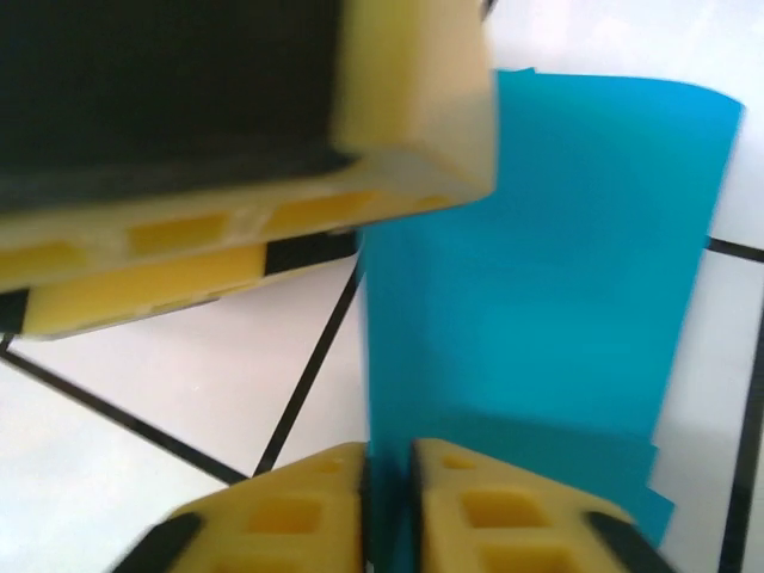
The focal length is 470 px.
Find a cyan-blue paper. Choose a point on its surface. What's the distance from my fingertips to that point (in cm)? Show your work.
Where the fingertips would meet: at (392, 465), depth ~ 9.3 cm
Cyan-blue paper: at (527, 305), depth ~ 11.7 cm
Ahead = object depth - fingertip depth = 11.7 - 9.3 = 2.4 cm
Right of the fingertips ~ 3.4 cm
Down from the fingertips ~ -3.1 cm
Distance = sqrt(ahead**2 + right**2 + down**2) = sqrt(2.4**2 + 3.4**2 + (-3.1)**2) = 5.2 cm
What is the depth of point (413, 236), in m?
0.13
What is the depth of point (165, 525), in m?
0.06
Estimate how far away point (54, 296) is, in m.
0.08
